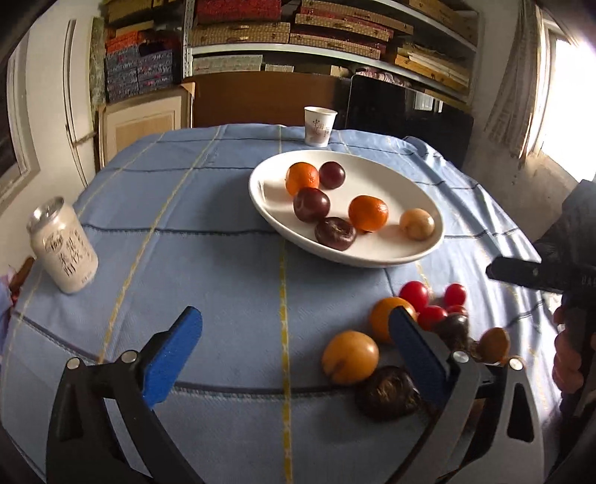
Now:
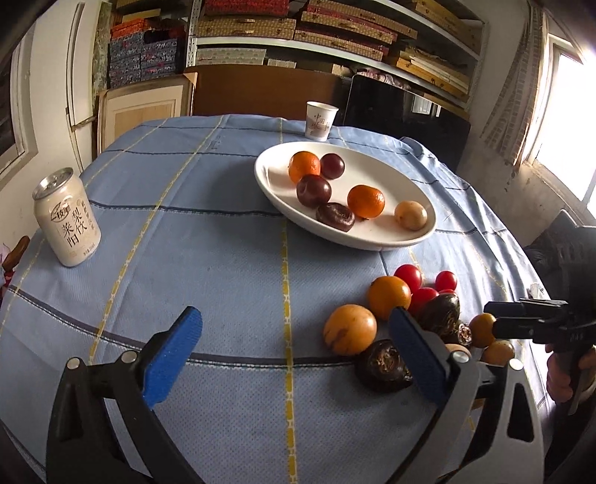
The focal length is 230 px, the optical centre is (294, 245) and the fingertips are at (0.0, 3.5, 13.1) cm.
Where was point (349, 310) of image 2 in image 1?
[349, 338]
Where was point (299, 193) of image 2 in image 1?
[296, 208]
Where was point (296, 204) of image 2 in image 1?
[294, 220]
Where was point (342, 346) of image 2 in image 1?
[342, 376]
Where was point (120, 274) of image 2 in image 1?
[117, 301]
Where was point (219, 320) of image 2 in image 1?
[215, 350]
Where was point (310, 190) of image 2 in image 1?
[307, 204]
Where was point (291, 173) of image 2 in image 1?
[288, 186]
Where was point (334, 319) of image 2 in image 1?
[332, 348]
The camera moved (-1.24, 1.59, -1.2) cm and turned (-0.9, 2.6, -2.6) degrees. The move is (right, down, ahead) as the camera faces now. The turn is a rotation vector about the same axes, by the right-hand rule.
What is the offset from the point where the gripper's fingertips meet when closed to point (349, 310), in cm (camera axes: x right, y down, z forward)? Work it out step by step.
Same point in image 1: (349, 338)
Lens distortion: too large to triangulate
Depth by eye ≈ 15.9 cm
Right of the camera ≈ 4.0 cm
Down from the camera ≈ 4.7 cm
From the fingertips = (right, down, depth) - fingertips = (4.0, 4.7, 15.9) - (0.0, 3.5, 13.1) = (4.0, 1.2, 2.8) cm
Would closing now pinch that exact spot? no
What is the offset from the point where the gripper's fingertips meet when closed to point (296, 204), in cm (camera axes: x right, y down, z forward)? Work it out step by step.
Same point in image 1: (294, 220)
Lens distortion: too large to triangulate
Depth by eye ≈ 27.0 cm
Right of the camera = (x - centre x) × depth / focal length = (296 - 294) × 27.0 / 230 = 0.2 cm
Down from the camera = (y - centre y) × depth / focal length = (204 - 245) × 27.0 / 230 = -4.8 cm
From the fingertips = (right, down, depth) - fingertips = (0.2, -4.8, 27.0) - (0.0, 3.5, 13.1) = (0.2, -8.3, 13.9) cm
Would closing now pinch that exact spot? no
